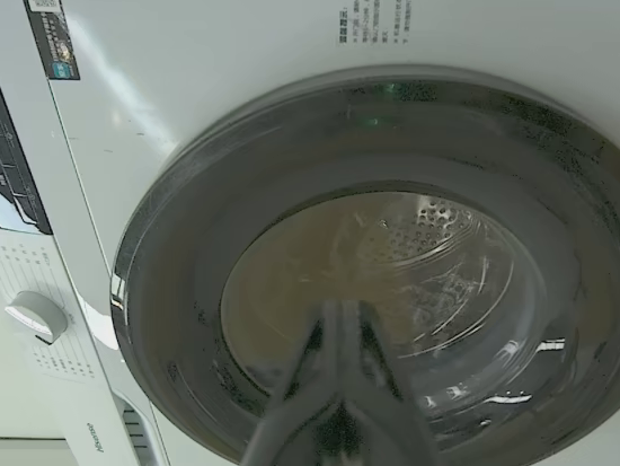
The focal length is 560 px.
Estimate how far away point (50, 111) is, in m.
0.407
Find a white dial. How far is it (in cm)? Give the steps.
Location: (29, 309)
Edge pixels: (17, 297), (61, 333)
Span in the image = √((61 - 17)² + (333 - 297)²) = 57 px
Physical span ≈ 5.3 cm
Depth = focal length × physical span / span in the image = 560 × 5.3 / 57 = 52.1 cm
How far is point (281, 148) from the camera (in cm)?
39.4
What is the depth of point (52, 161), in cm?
43.3
